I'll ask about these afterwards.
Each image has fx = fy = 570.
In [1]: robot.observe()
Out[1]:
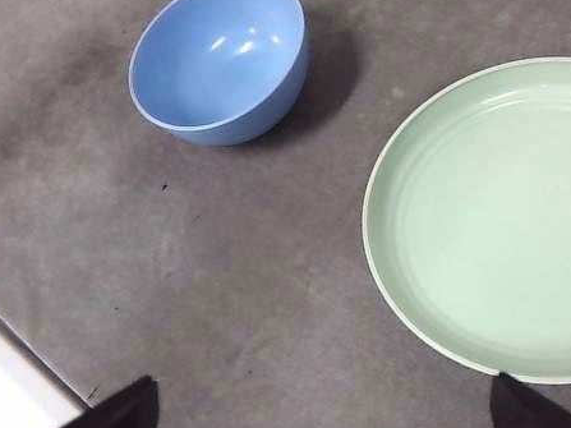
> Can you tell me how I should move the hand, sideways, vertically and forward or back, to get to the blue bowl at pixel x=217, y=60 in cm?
Left: 8.6cm, up: 5.0cm, forward: 38.6cm.
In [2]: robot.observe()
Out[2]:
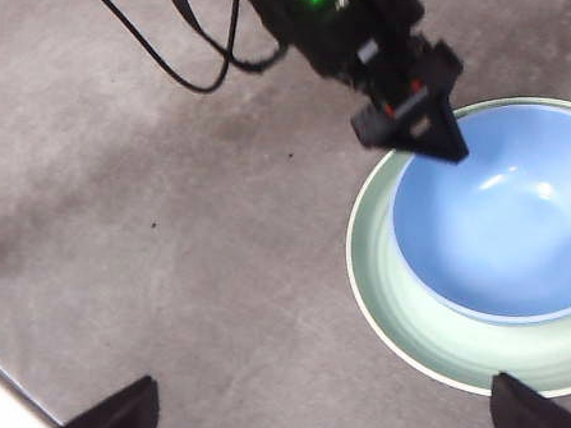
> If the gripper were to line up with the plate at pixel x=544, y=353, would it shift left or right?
Right.
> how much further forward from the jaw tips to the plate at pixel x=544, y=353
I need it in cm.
18.4cm.
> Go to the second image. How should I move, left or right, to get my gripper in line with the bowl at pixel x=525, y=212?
Right.
